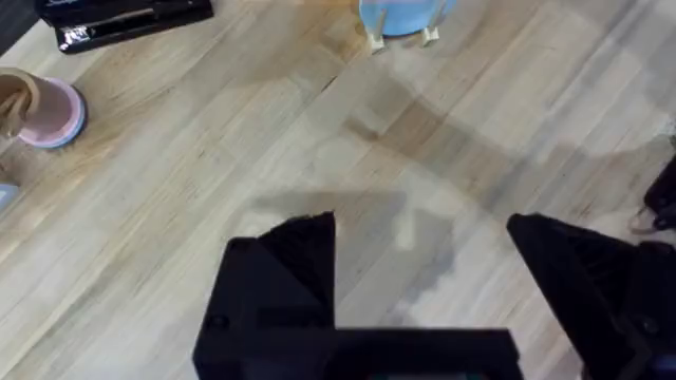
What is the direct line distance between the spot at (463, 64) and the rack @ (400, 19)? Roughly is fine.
Roughly 0.10 meters in a straight line.
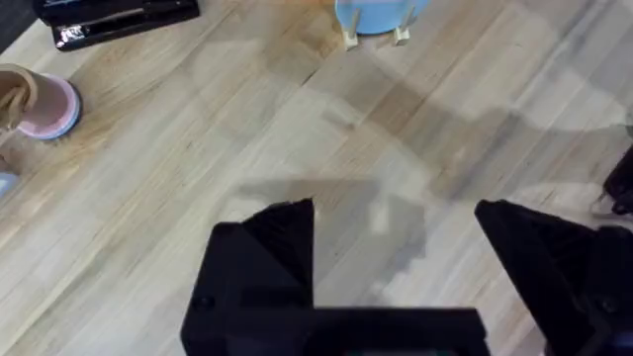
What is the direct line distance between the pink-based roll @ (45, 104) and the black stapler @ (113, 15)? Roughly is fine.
Roughly 0.13 meters in a straight line.
